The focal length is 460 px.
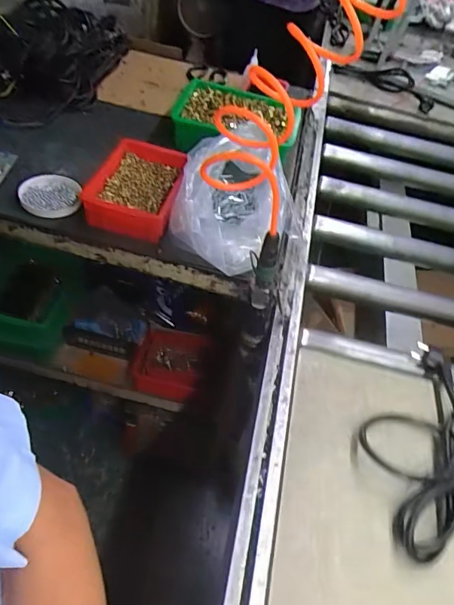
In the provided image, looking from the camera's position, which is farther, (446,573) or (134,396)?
(134,396)

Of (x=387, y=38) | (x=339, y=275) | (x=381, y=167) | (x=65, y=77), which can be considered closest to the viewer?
(x=339, y=275)

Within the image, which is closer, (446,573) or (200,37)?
(446,573)

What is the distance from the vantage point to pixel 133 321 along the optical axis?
1.090 meters

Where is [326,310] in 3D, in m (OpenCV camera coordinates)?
(0.300, 0.024, 1.369)

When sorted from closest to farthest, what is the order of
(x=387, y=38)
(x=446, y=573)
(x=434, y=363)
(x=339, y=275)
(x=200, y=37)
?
(x=446, y=573) < (x=434, y=363) < (x=339, y=275) < (x=387, y=38) < (x=200, y=37)

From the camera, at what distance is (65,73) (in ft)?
3.058

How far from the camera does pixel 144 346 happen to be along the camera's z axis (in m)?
0.998

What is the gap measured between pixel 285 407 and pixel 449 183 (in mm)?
807

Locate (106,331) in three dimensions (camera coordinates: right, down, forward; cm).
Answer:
(-28.3, 6.8, 107.4)

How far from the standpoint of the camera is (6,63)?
3.111 ft

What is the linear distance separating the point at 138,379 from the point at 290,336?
0.423 metres

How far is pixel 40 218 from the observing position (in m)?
0.727

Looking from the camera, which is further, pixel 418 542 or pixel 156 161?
pixel 156 161

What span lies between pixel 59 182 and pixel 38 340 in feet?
1.278

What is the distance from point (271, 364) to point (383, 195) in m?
0.569

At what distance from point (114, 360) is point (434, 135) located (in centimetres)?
109.7

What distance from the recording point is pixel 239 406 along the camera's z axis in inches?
41.12

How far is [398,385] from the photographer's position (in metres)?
0.653

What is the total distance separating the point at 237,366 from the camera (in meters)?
1.014

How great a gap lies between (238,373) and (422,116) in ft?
3.037

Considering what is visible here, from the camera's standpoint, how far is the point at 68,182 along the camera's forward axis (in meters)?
0.786

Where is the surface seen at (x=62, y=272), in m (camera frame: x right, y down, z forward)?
(-0.389, -0.071, 1.081)
